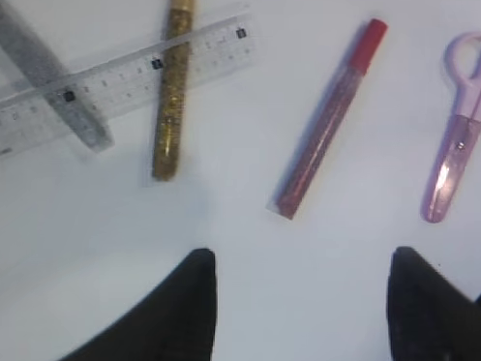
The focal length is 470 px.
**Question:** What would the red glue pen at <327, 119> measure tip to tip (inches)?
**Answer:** 5.1

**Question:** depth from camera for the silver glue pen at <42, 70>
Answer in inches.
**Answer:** 10.5

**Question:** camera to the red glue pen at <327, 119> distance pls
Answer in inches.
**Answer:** 11.1

